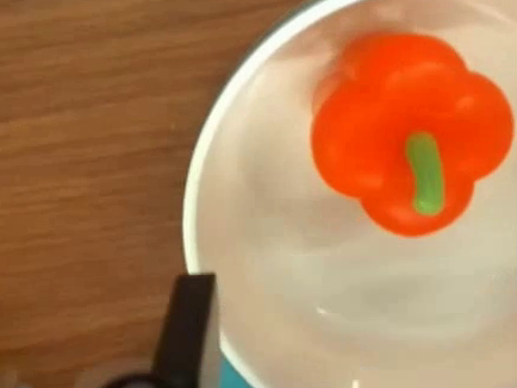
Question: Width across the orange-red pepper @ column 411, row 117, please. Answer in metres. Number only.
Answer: 0.050

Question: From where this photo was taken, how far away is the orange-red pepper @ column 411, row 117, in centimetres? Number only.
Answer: 22.6

